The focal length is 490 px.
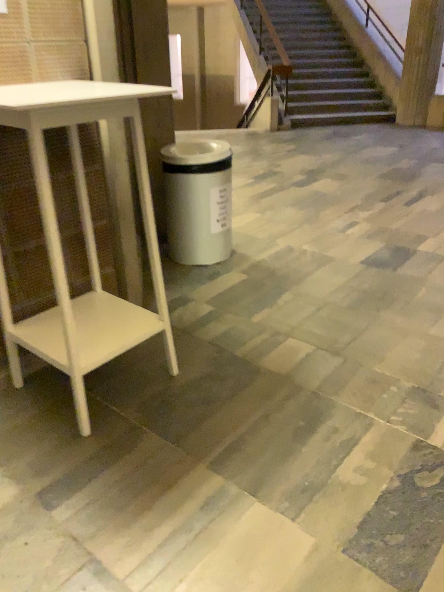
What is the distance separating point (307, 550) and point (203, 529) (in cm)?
31

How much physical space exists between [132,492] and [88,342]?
1.90 ft

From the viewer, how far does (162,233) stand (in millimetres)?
3541

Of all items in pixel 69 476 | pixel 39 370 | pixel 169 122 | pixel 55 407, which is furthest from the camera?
pixel 169 122

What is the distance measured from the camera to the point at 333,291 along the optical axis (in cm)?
288

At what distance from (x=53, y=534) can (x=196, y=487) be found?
454 mm

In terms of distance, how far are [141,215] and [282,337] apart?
0.91 metres

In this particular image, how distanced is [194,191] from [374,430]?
5.85 ft

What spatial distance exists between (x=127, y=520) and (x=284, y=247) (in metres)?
2.34

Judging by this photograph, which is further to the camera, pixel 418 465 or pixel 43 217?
pixel 418 465

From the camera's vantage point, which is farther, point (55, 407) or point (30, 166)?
point (55, 407)

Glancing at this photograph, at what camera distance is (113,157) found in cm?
223

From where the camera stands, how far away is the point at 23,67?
71.7 inches

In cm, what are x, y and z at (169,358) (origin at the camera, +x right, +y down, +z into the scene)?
(-23, 31, 218)

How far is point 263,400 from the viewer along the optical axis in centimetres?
202

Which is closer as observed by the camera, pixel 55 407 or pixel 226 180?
pixel 55 407

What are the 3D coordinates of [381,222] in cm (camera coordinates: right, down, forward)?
(128, -54, 392)

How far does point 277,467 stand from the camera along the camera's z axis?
169cm

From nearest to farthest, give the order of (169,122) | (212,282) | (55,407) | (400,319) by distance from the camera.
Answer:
(55,407), (400,319), (212,282), (169,122)

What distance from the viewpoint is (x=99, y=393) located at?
2.07 m

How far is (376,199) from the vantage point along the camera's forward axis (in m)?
4.44

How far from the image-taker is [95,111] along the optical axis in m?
1.55

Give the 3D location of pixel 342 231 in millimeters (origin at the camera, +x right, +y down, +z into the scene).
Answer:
(926, -445, 3762)
